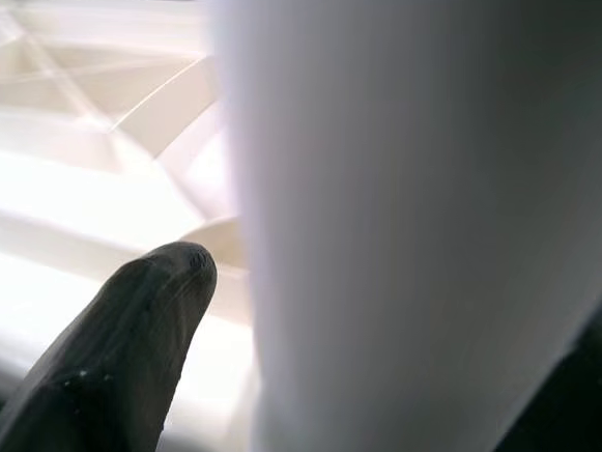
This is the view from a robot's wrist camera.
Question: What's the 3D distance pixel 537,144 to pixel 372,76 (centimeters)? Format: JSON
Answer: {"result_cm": 2.8}

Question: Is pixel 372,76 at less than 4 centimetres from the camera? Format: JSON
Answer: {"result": false}

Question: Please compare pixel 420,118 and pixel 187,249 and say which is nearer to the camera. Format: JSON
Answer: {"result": "pixel 420,118"}

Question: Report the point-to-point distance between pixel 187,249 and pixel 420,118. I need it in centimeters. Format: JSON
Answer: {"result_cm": 5.4}

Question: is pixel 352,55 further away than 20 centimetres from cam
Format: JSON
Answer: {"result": false}

